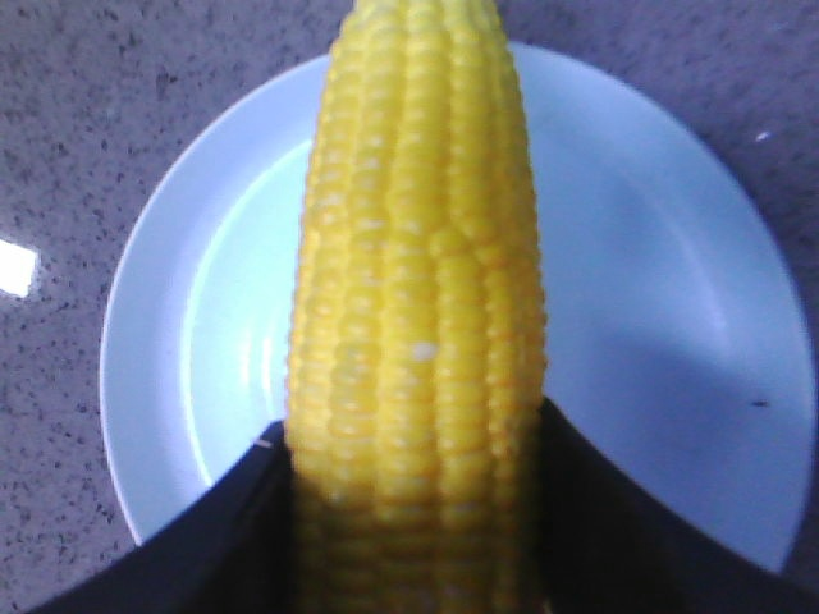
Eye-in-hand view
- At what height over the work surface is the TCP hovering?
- Approx. 66 millimeters
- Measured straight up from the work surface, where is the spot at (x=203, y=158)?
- Approx. 16 millimeters
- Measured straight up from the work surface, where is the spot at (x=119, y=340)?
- Approx. 18 millimeters
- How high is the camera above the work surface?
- Approx. 182 millimeters
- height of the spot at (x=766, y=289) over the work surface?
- Approx. 16 millimeters
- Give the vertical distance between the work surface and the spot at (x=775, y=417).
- Approx. 16 millimeters
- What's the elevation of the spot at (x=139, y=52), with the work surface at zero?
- Approx. 0 millimeters
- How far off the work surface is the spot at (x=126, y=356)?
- Approx. 16 millimeters
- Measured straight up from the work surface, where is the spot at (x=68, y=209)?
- Approx. 0 millimeters
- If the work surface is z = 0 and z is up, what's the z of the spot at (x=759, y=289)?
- Approx. 16 millimeters
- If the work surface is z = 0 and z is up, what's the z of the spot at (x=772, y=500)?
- Approx. 16 millimeters
